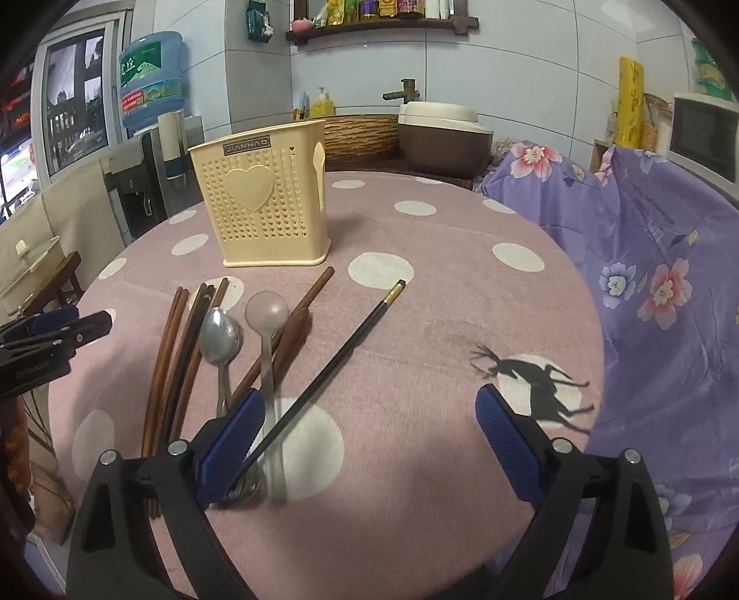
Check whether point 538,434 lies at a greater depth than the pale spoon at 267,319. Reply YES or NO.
NO

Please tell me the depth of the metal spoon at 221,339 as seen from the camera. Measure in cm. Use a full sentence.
In camera coordinates, the metal spoon at 221,339 has a depth of 20.6 centimetres.

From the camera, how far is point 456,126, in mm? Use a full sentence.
The depth of point 456,126 is 508 millimetres.

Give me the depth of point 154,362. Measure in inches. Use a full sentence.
Point 154,362 sits 7.9 inches from the camera.

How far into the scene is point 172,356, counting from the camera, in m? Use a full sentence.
The range from the camera to point 172,356 is 0.207 metres.

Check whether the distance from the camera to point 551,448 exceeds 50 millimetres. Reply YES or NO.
YES

